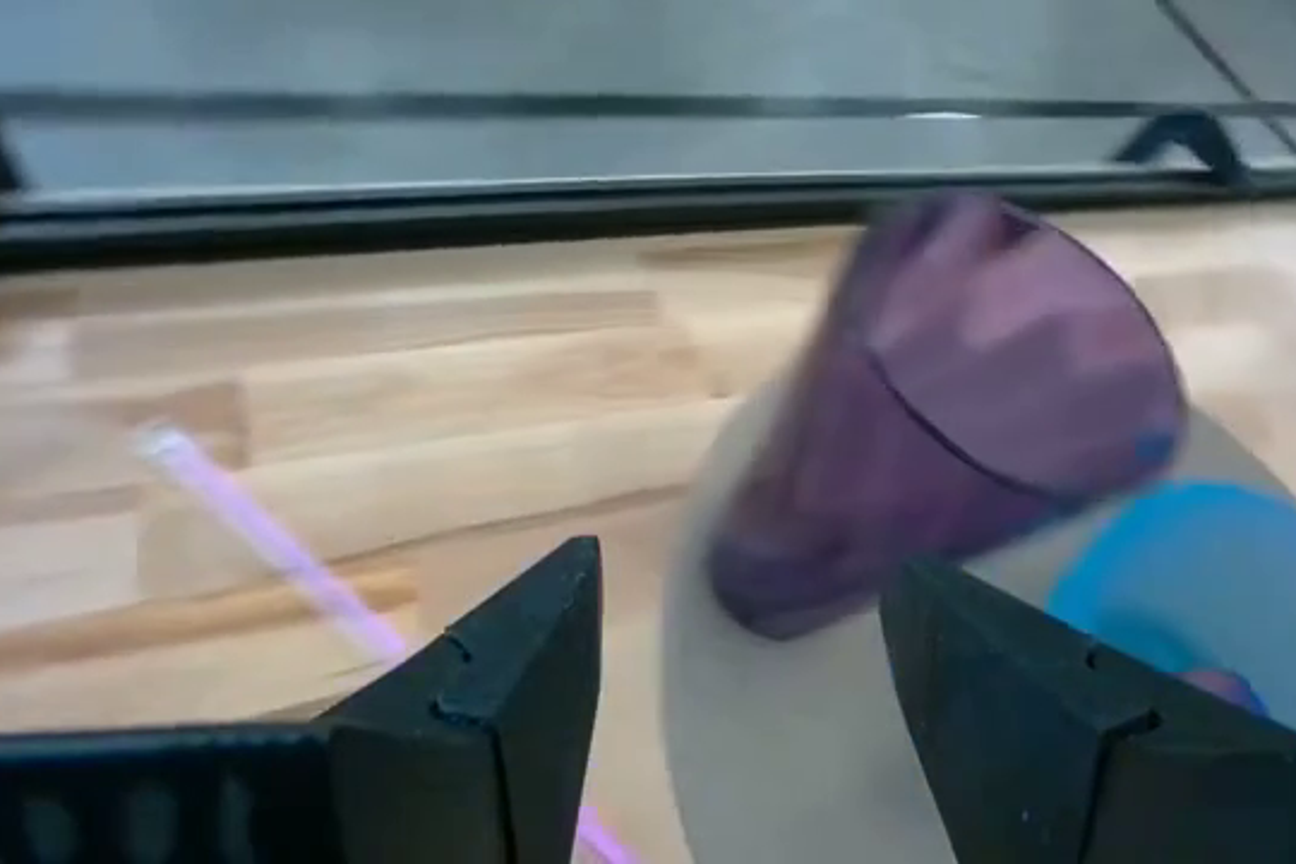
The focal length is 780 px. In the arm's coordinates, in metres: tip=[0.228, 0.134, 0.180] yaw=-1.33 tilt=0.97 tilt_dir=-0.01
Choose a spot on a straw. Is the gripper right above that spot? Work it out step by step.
Straw: at (164, 445)
Where the gripper would land: (536, 781)
Gap right in the image ≈ -0.135 m
Gap up in the image ≈ 0.096 m
Image right, in the arm's axes = (cos(yaw), sin(yaw)) = (cos(-1.33), sin(-1.33)) = (0.238, -0.971)
Image up, in the arm's axes = (-sin(yaw), cos(yaw)) = (0.971, 0.238)
Move = gap right × image right + gap up × image up = -0.135 × (0.238, -0.971) + 0.096 × (0.971, 0.238) = (0.061, 0.154) m
New position = tip + move = (0.228, 0.134) + (0.061, 0.154) = (0.289, 0.288) m
Distance to move = √(0.061² + 0.154²) = 0.166 m
Lined up (within 0.02 m)? 0.166 ≥ 0.02, so no
